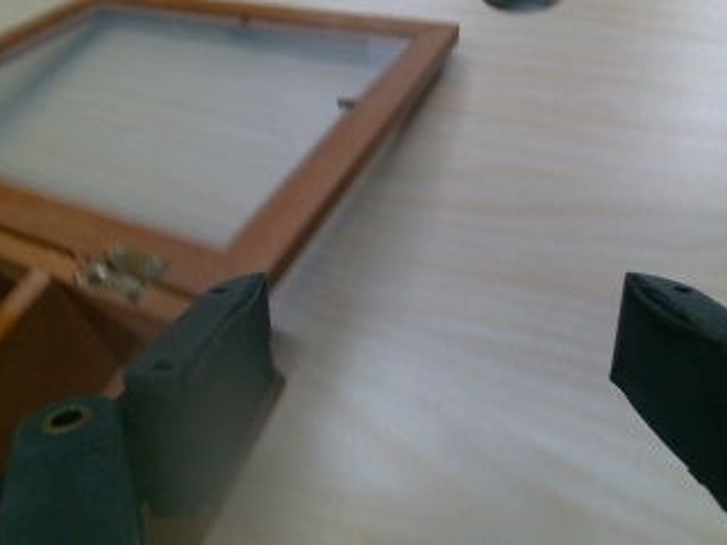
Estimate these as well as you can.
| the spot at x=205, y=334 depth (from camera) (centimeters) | 7.8 |
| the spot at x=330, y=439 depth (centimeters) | 16.5 |
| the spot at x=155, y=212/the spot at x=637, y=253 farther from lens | spot at x=155, y=212 |
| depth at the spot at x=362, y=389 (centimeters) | 17.2 |
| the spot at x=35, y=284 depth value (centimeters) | 15.9 |
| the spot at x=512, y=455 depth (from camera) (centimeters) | 15.1 |
